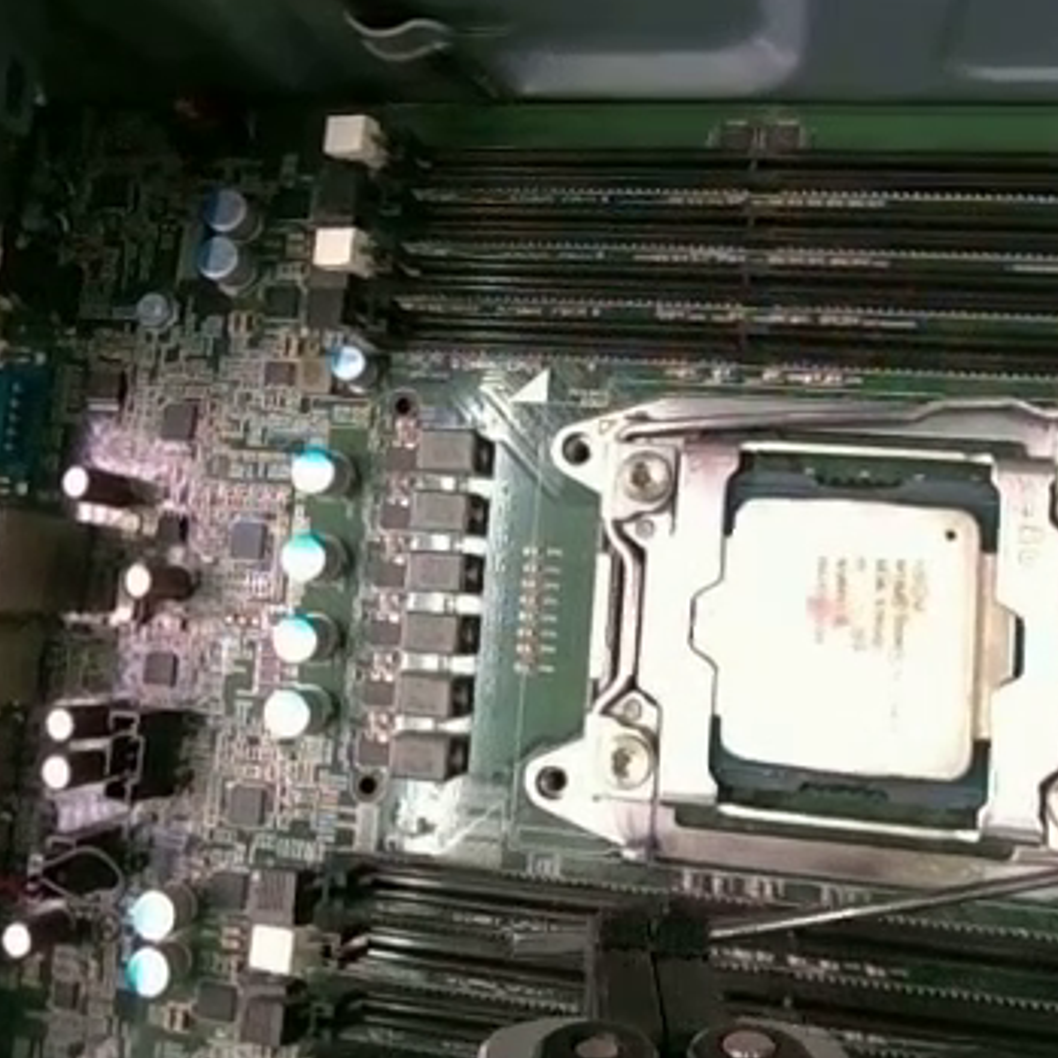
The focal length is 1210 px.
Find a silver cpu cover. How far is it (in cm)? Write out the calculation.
Position in the image: (889, 615)
Edges: (854, 880), (860, 403)
Span in pixels = sqrt((860 - 854)**2 + (880 - 403)**2) = 477 px
Real span ~ 7.6 cm
Depth = focal length * real span / span in pixels = 1210 * 7.6 / 477 = 19.3 cm
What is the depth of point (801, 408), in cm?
20.0
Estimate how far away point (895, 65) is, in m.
0.20
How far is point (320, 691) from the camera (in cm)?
20.9
